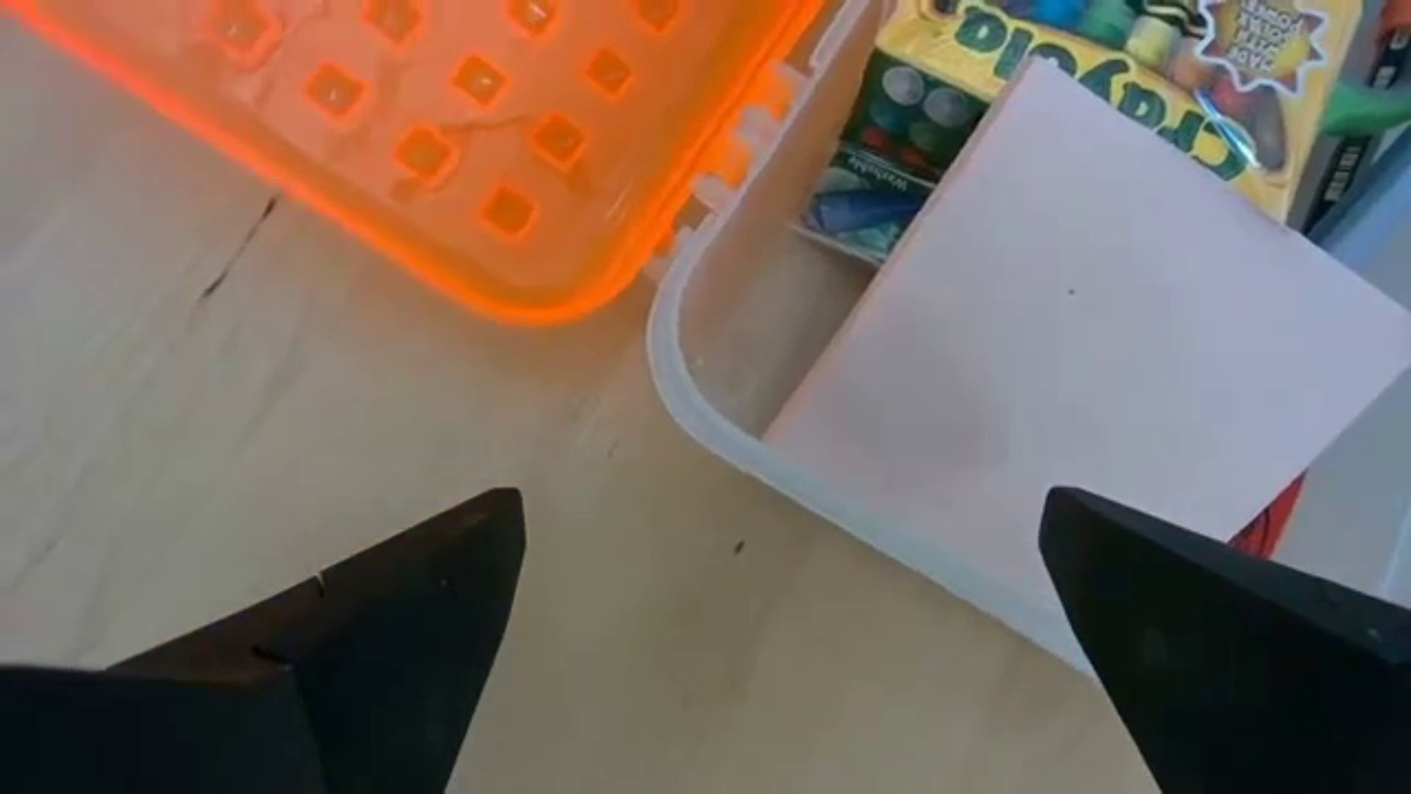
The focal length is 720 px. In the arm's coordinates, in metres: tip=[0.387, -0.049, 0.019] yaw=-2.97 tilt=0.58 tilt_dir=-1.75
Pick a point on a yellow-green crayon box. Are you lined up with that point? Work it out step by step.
Yellow-green crayon box: at (1218, 69)
Going straight down, the gripper lands at: (739, 531)
Error right in the image ≈ 0.072 m
Error up in the image ≈ 0.076 m
Image right, in the arm's axes = (cos(yaw), sin(yaw)) = (cos(-2.97), sin(-2.97)) = (-0.985, -0.171)
Image up, in the arm's axes = (-sin(yaw), cos(yaw)) = (0.171, -0.985)
Move = error right × image right + error up × image up = 0.072 × (-0.985, -0.171) + 0.076 × (0.171, -0.985) = (-0.058, -0.087) m
New position = tip + move = (0.387, -0.049) + (-0.058, -0.087) = (0.329, -0.136) m
Distance to move = √((-0.058)² + (-0.087)²) = 0.105 m
Lined up (within 0.02 m)? 0.105 ≥ 0.02, so no
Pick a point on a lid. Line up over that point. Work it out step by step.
Lid: at (497, 131)
Going straight down, the gripper lands at: (739, 531)
Error right in the image ≈ -0.046 m
Error up in the image ≈ 0.072 m
Image right, in the arm's axes = (cos(yaw), sin(yaw)) = (cos(-2.97), sin(-2.97)) = (-0.985, -0.171)
Image up, in the arm's axes = (-sin(yaw), cos(yaw)) = (0.171, -0.985)
Move = error right × image right + error up × image up = -0.046 × (-0.985, -0.171) + 0.072 × (0.171, -0.985) = (0.058, -0.063) m
New position = tip + move = (0.387, -0.049) + (0.058, -0.063) = (0.445, -0.112) m
Distance to move = √(0.058² + (-0.063)²) = 0.086 m
Already lined up (within 0.02 m)? 0.086 ≥ 0.02, so no
